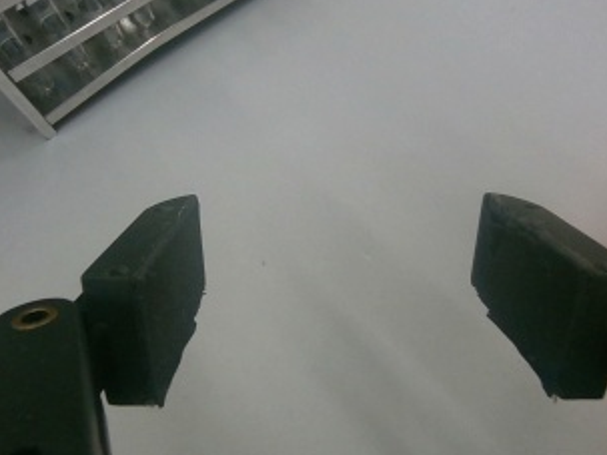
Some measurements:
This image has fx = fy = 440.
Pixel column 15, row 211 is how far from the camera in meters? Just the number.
0.22
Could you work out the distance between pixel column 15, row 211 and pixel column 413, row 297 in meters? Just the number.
0.20
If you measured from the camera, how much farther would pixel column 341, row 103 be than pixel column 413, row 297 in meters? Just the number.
0.06
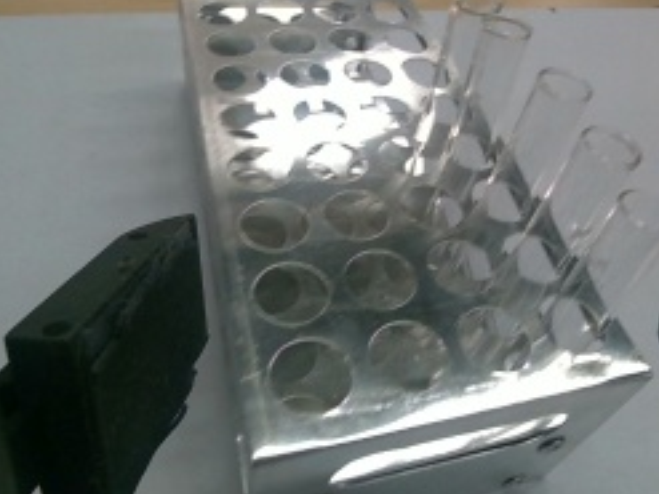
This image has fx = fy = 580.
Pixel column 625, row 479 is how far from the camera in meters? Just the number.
0.20
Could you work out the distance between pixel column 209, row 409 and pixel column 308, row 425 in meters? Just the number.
0.09
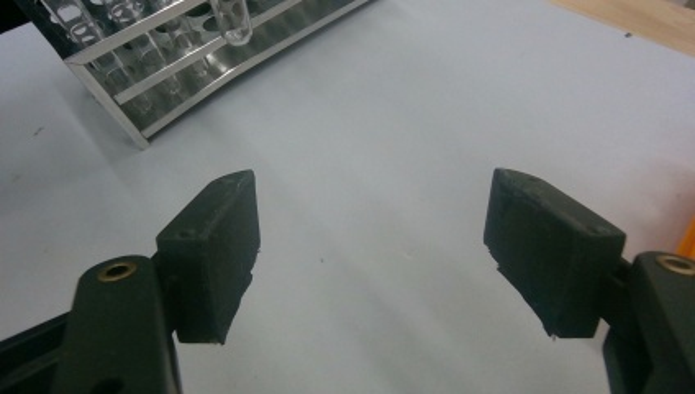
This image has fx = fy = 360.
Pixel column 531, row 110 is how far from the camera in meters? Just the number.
0.23
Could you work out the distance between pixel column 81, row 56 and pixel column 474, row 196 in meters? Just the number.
0.22
